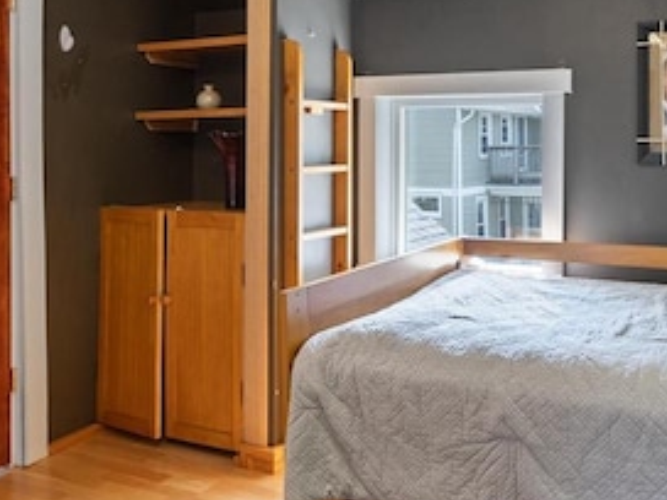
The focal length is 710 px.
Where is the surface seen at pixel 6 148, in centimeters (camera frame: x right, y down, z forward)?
(-121, -41, 300)

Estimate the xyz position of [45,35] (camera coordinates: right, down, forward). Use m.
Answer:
(-1.11, -0.87, 3.03)

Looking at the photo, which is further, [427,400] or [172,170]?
[172,170]

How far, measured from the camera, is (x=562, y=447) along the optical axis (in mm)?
1558

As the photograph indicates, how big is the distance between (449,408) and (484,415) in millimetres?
86

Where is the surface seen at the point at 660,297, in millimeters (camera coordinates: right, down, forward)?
(1081, 166, 2217)

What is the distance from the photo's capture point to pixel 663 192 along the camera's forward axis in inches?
100.0

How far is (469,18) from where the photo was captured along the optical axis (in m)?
2.92

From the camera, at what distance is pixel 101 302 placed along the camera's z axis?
3381 mm

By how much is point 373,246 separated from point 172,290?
858 millimetres

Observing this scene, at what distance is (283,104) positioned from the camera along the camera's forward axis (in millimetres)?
2757

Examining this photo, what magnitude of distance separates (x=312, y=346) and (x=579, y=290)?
1.02 metres

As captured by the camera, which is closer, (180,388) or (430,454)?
(430,454)

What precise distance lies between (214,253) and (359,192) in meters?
0.71

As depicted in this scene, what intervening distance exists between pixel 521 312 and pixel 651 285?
65cm

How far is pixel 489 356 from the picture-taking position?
173 cm

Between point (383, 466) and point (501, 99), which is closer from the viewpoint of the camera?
point (383, 466)

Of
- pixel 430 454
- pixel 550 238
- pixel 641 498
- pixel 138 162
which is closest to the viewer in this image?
pixel 641 498

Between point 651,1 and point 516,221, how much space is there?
111cm

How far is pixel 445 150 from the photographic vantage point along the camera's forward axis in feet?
10.7

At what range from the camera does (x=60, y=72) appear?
10.2ft

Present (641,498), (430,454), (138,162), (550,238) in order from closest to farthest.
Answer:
(641,498), (430,454), (550,238), (138,162)

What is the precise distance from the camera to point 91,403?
3431mm
